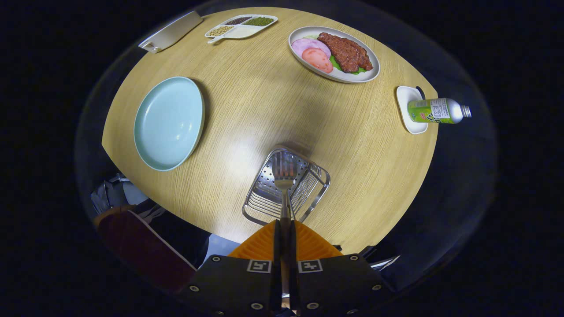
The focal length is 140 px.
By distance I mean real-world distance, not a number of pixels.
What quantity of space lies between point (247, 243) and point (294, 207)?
185mm

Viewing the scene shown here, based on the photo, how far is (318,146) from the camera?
253 millimetres

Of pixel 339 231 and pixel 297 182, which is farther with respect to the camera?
pixel 339 231

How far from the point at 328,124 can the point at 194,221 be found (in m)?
0.370

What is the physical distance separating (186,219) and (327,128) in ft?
1.251

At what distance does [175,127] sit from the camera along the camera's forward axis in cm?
21.5

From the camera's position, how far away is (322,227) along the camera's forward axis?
28.9cm

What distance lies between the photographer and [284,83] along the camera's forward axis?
22.3 centimetres

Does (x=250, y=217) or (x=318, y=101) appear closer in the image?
(x=318, y=101)

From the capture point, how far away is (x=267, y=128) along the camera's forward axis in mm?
239

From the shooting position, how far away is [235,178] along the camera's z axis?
251mm

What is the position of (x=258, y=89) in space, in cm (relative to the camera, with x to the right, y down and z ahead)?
(-4.8, -15.4, 22.2)

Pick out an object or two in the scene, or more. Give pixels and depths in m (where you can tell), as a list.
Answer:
- blue plate [169, 123]: 0.211 m
- wire cutlery holder [264, 197]

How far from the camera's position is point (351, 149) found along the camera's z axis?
0.259 meters

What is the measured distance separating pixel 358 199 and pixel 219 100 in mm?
364

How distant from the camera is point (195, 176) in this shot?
0.793 ft

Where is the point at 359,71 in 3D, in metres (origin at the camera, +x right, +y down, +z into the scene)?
(0.153, -0.221, 0.208)

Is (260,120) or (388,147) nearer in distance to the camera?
(260,120)
